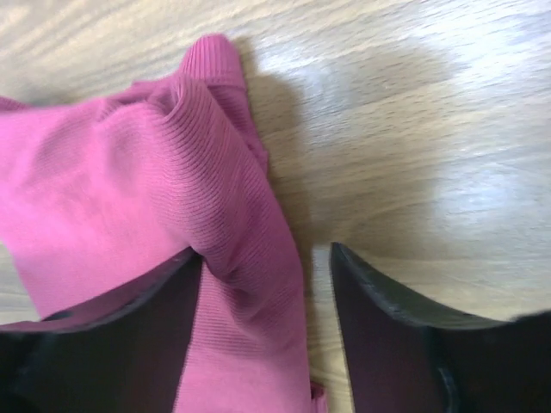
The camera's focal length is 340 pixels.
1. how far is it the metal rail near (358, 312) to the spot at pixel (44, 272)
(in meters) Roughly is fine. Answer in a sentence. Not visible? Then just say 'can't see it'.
can't see it
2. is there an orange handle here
Nope.
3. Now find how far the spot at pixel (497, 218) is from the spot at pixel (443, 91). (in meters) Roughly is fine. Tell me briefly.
About 0.05 m.
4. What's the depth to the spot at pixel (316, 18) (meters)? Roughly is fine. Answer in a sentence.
The spot at pixel (316, 18) sits about 0.13 m away.
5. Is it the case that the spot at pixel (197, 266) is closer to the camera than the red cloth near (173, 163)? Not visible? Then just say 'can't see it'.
Nope.
